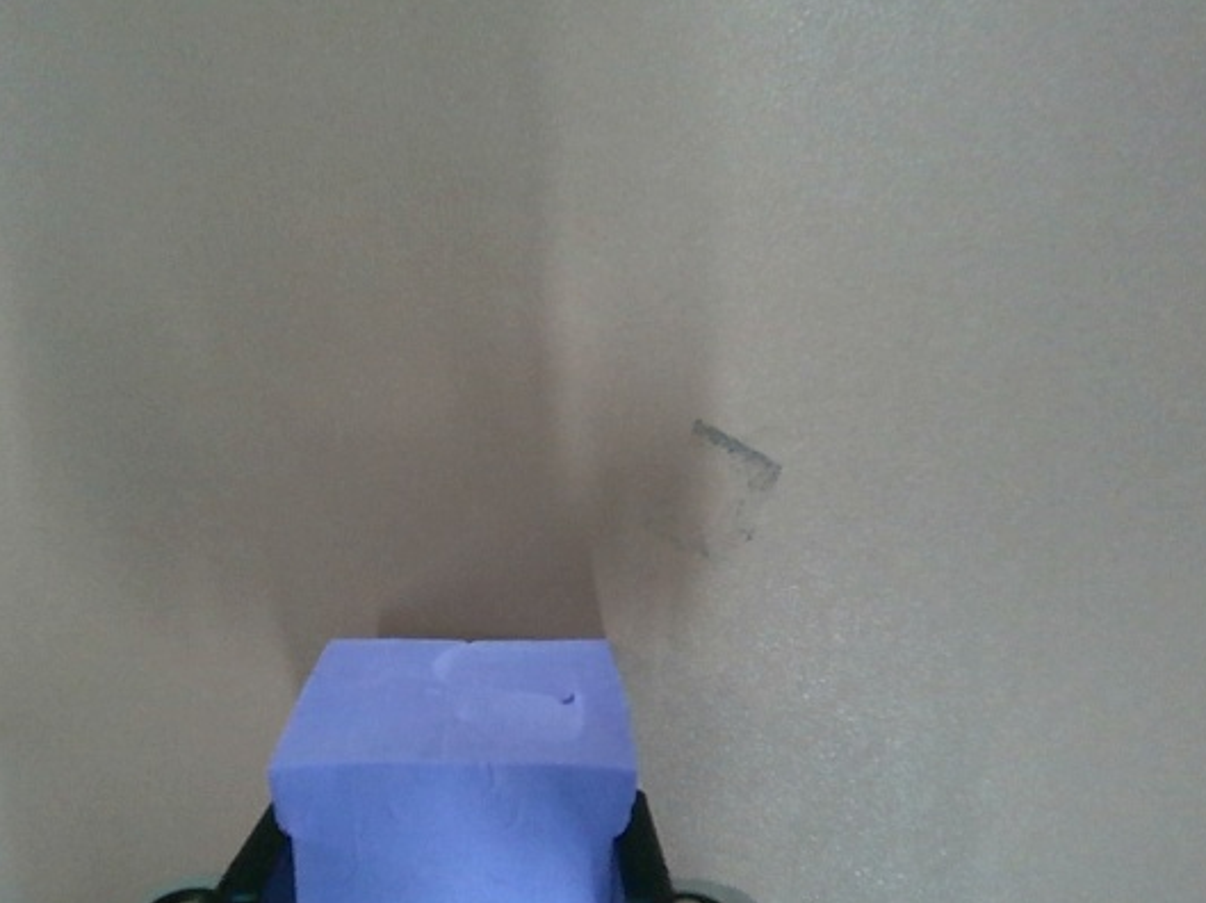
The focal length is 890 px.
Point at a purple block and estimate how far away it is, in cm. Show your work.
Position in the image: (454, 776)
Edges: (297, 856), (612, 856)
Apparent size = 612 − 297 = 315 px
True size ≈ 4.9 cm
Depth = focal length × true size ÷ apparent size = 890 × 4.9 ÷ 315 = 13.8 cm
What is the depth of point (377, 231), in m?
0.178
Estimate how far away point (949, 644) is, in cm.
18.0
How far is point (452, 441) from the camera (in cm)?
18.5
